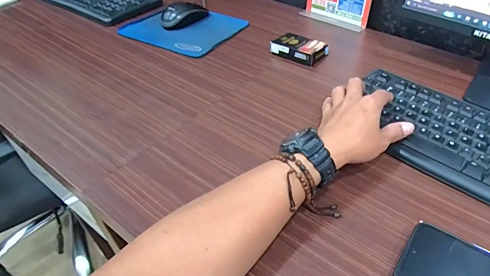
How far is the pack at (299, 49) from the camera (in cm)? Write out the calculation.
Edge pixels: (271, 41), (325, 56)
Real size ≈ 10.4 cm
Size in the image = √((325 - 271)² + (56 - 41)²) = 56 px
Focal length ≈ 350 px
Distance from the camera = focal length · real size / size in the image = 350 · 10.4 / 56 = 65.0 cm
